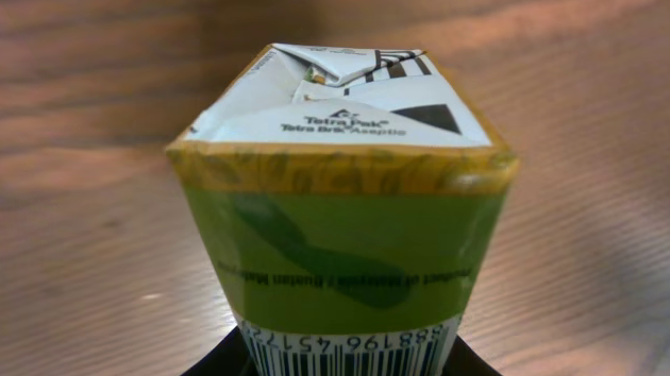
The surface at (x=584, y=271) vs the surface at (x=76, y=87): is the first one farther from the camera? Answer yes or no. Yes.
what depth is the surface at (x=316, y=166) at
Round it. 0.05 m.
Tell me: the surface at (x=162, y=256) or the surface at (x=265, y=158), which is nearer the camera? The surface at (x=265, y=158).
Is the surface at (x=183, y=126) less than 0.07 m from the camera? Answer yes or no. No.
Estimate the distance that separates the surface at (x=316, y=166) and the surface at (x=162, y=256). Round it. 0.13 m.
